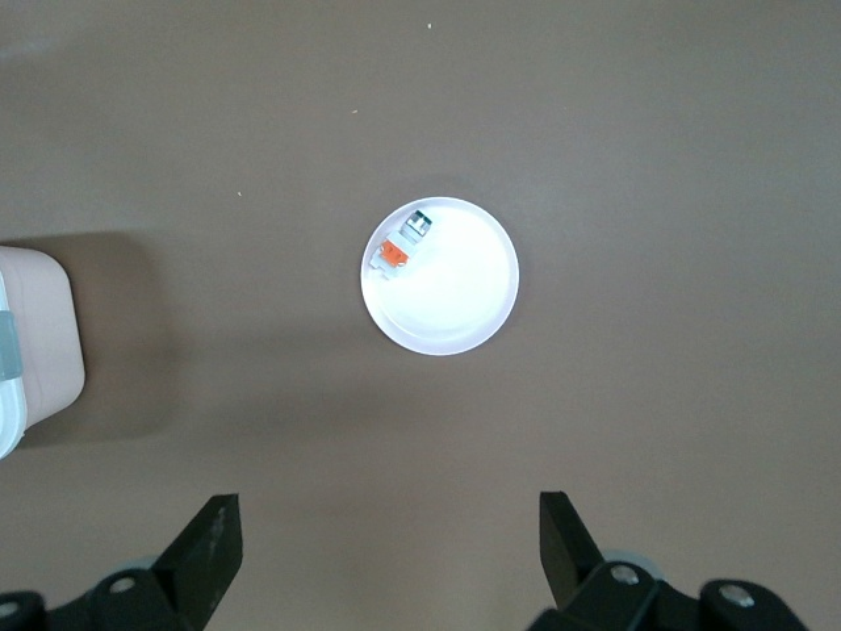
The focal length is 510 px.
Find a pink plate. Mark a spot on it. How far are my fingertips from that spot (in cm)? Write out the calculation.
Where the fingertips would meet: pixel (390, 502), depth: about 16.4 cm
Pink plate: pixel (459, 327), depth: about 61.4 cm
Forward = object depth - fingertip depth = 61.4 - 16.4 = 45.0 cm
Right of the fingertips: about 5.4 cm
Down from the fingertips: about -4.7 cm
Straight-line distance = sqrt(forward^2 + right^2 + down^2) = sqrt(45.0^2 + 5.4^2 + (-4.7)^2) = 45.6 cm
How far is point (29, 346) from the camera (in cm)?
51.9
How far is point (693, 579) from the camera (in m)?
0.65
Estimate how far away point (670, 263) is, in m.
0.60
